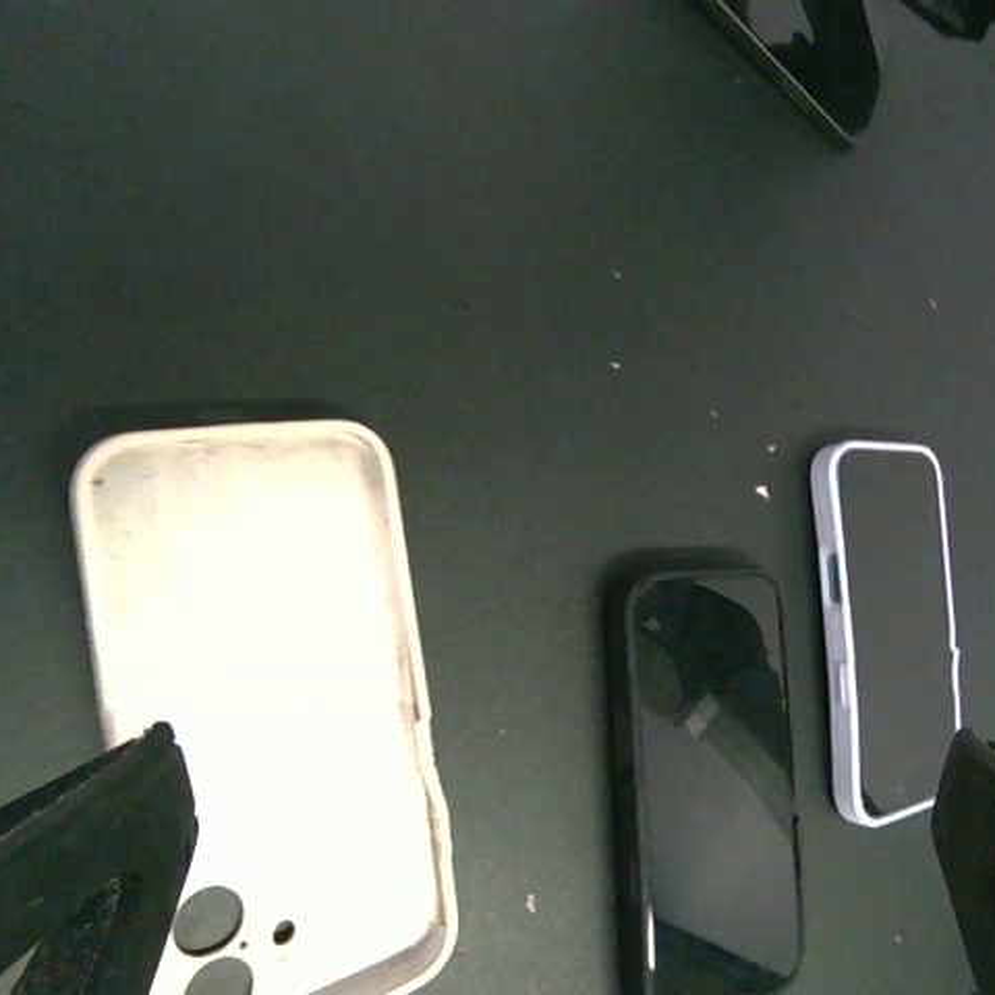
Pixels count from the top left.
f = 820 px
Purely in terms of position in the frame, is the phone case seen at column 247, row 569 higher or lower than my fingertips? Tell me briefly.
In the frame, the phone case seen at column 247, row 569 appears higher than the fingertips.
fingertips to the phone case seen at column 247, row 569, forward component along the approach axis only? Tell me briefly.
About 107mm.
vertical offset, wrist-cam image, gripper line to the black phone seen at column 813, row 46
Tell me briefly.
That's 98mm up, gripper frame.
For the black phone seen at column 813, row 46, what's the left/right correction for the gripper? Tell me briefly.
About 102mm right, I think.
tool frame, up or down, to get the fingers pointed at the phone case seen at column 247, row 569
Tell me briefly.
Move the gripper down.
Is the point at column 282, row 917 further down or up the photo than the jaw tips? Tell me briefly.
In the photo, the point at column 282, row 917 appears further down.
